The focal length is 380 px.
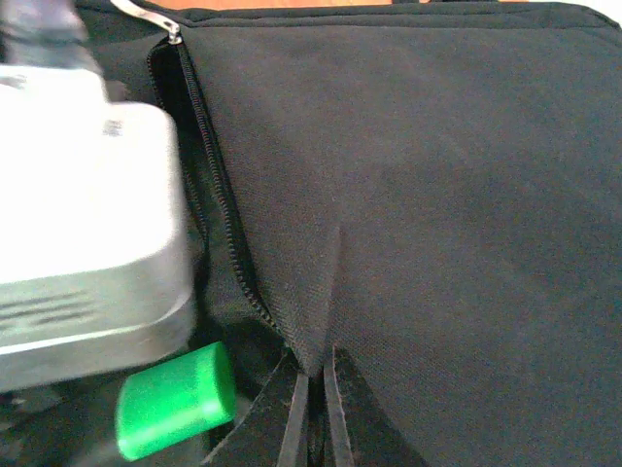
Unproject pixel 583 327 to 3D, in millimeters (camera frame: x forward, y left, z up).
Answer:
(213, -154, -53)

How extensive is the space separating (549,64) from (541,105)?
0.06 m

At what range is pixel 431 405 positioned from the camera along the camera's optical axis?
17.6 centimetres

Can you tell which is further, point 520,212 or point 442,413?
point 520,212

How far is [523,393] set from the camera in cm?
18.8

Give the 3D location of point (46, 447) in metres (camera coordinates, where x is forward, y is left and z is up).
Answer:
(0.143, 0.101, -0.081)

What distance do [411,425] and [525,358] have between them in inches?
2.91

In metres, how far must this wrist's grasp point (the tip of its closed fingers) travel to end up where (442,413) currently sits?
0.11

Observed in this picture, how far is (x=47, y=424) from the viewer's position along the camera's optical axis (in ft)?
0.48

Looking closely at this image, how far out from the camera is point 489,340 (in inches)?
7.69

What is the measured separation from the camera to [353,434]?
2.23 inches

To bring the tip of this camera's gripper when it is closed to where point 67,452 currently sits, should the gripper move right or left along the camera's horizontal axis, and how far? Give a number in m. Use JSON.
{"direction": "left", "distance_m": 0.093}

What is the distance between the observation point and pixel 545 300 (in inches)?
8.51

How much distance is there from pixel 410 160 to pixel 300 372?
0.18 metres

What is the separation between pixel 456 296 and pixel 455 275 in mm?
12

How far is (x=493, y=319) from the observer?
20.1 cm

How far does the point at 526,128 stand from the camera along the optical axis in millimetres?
277

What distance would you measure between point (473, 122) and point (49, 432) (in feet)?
0.97

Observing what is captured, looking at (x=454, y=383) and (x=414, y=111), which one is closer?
(x=454, y=383)

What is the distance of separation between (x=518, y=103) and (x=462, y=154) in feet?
0.28

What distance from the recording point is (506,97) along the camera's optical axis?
0.953ft

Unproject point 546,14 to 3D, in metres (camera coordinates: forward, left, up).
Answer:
(0.361, -0.225, 0.210)

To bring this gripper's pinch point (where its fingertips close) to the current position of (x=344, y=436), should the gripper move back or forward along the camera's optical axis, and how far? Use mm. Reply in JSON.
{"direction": "back", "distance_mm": 39}

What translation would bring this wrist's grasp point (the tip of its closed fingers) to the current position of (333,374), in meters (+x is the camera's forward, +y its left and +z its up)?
(-0.018, -0.003, 0.005)
